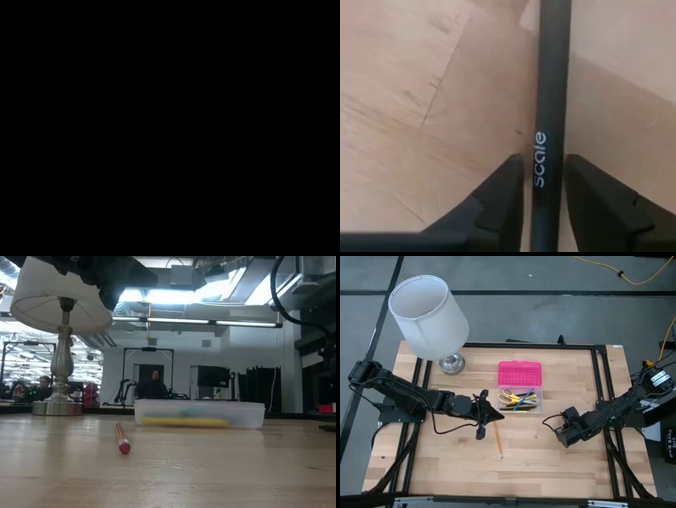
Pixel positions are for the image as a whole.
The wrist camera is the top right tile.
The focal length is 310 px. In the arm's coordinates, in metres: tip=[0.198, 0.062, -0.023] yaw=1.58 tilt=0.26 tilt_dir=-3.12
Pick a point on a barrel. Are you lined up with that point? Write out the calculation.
Barrel: at (539, 160)
Where the gripper would land: (549, 171)
Error right in the image ≈ -0.004 m
Error up in the image ≈ 0.007 m
Image right, in the arm's axes = (cos(yaw), sin(yaw)) = (cos(1.58), sin(1.58)) = (-0.009, 1.000)
Image up, in the arm's axes = (-sin(yaw), cos(yaw)) = (-1.000, -0.009)
Move = error right · image right + error up · image up = -0.004 · (-0.009, 1.000) + 0.007 · (-1.000, -0.009) = (-0.007, -0.004) m
New position = tip + move = (0.198, 0.062) + (-0.007, -0.004) = (0.191, 0.058) m
Length of the move = √((-0.007)² + (-0.004)²) = 0.008 m
Lined up (within 0.02 m)? 0.008 < 0.02, so yes
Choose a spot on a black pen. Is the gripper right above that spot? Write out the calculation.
Black pen: at (549, 91)
Where the gripper would land: (549, 171)
Error right in the image ≈ -0.002 m
Error up in the image ≈ 0.028 m
Image right, in the arm's axes = (cos(yaw), sin(yaw)) = (cos(1.58), sin(1.58)) = (-0.009, 1.000)
Image up, in the arm's axes = (-sin(yaw), cos(yaw)) = (-1.000, -0.009)
Move = error right · image right + error up · image up = -0.002 · (-0.009, 1.000) + 0.028 · (-1.000, -0.009) = (-0.028, -0.002) m
New position = tip + move = (0.198, 0.062) + (-0.028, -0.002) = (0.170, 0.060) m
Length of the move = √((-0.028)² + (-0.002)²) = 0.028 m
Lined up (within 0.02 m)? 0.028 ≥ 0.02, so no
